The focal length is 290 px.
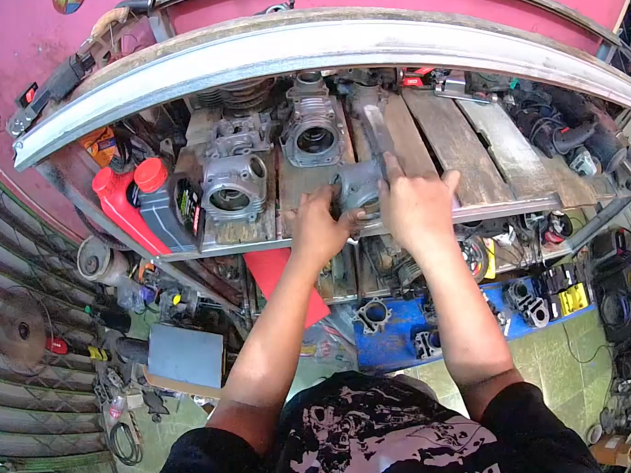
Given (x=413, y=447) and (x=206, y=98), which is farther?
(x=206, y=98)

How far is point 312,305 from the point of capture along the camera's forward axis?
38.57 inches

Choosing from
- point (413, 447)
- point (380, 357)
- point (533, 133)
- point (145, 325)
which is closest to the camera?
point (413, 447)

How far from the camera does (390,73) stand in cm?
58.8

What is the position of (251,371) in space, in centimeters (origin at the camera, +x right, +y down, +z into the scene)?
(-9.0, 18.3, 35.1)

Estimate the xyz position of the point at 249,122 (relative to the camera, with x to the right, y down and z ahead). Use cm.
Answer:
(-14.3, -24.1, 56.3)

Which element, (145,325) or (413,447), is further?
(145,325)

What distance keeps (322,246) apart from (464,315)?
21.4 cm

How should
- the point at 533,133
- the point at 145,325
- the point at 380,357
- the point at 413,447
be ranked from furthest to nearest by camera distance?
the point at 145,325 → the point at 380,357 → the point at 533,133 → the point at 413,447

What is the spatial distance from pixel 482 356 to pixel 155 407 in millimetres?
1773

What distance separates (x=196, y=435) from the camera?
0.273 meters

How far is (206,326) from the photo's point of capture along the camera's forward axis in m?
1.447

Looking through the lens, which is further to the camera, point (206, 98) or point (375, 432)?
point (206, 98)

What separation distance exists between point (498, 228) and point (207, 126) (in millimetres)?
1141

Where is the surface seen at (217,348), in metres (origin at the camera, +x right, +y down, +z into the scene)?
(-0.398, 0.445, 1.036)

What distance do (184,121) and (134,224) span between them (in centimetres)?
54.6

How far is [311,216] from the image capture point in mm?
416

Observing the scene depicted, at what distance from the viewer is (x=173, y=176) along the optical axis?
43.5 centimetres

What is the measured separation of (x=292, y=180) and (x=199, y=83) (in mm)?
381

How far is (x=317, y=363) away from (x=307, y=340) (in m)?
0.124

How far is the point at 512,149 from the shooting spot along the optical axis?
59.8cm

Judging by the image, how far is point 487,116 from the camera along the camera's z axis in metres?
0.668

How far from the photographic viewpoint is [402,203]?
334 millimetres
